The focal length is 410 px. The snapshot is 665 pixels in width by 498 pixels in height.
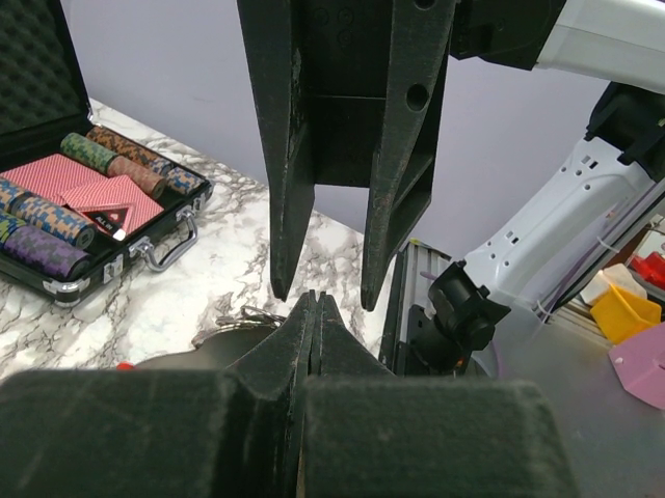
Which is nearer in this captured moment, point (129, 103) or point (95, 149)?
point (95, 149)

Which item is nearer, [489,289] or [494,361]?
[489,289]

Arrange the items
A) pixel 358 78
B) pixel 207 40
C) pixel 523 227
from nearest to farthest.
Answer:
pixel 358 78 → pixel 523 227 → pixel 207 40

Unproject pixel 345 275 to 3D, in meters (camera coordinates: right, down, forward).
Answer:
(0.016, 0.034, 0.643)

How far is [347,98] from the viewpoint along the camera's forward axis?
178mm

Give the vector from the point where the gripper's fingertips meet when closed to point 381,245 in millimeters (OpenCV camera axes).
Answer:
(24, -22, 3)

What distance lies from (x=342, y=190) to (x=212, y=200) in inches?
9.90

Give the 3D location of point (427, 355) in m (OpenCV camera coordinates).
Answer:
(0.122, 0.134, 0.538)

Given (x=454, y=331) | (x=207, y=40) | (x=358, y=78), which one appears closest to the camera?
(x=358, y=78)

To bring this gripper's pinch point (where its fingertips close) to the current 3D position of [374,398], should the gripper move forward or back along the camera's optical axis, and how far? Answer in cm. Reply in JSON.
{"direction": "back", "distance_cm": 11.7}

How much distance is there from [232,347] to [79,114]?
0.438 meters

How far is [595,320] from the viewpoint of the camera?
88.1cm

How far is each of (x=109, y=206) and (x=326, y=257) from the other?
0.316 meters

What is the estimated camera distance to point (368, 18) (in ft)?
0.506

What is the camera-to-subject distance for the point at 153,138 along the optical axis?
725 millimetres

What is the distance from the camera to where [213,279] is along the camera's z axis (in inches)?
20.35

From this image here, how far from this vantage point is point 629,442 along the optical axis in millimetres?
604

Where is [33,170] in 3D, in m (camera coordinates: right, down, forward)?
(-0.371, -0.103, 0.495)

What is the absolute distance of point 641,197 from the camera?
0.647 metres

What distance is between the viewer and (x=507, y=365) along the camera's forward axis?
627mm

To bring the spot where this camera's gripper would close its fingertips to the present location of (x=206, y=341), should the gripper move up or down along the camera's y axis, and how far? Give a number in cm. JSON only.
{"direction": "down", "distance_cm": 7.7}

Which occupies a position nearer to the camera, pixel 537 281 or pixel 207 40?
pixel 207 40

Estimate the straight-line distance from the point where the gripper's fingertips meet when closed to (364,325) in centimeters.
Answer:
43.1

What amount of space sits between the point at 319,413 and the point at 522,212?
0.459 metres

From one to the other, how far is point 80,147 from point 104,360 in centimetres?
32.2

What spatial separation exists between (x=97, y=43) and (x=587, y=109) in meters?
0.853

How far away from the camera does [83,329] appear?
0.392 meters
